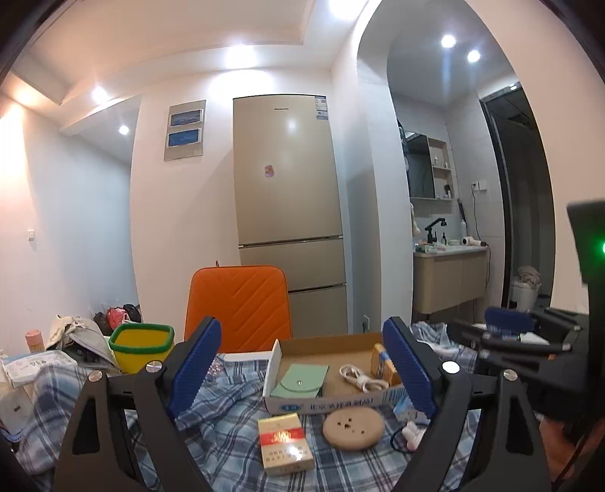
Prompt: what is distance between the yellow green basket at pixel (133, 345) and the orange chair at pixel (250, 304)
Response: 37.8 centimeters or so.

